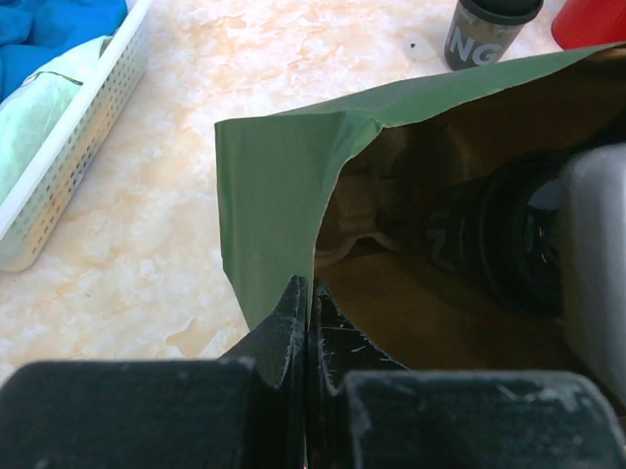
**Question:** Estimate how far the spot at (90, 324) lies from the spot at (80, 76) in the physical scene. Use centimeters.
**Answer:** 21.0

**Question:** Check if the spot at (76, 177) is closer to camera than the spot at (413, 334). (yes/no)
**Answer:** no

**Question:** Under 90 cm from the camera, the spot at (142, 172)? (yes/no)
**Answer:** yes

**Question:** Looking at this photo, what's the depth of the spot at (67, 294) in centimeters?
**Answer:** 36.3

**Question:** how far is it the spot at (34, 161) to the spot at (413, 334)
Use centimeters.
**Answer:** 28.9

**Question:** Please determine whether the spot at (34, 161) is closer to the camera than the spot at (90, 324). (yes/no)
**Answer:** yes

